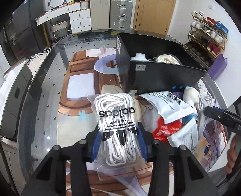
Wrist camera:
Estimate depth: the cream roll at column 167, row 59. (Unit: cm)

19.7

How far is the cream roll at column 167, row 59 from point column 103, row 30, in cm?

41.0

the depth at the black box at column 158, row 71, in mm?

118

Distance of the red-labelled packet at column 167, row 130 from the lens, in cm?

10.8

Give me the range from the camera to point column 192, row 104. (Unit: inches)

5.2

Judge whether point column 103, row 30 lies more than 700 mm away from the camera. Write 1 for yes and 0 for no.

0

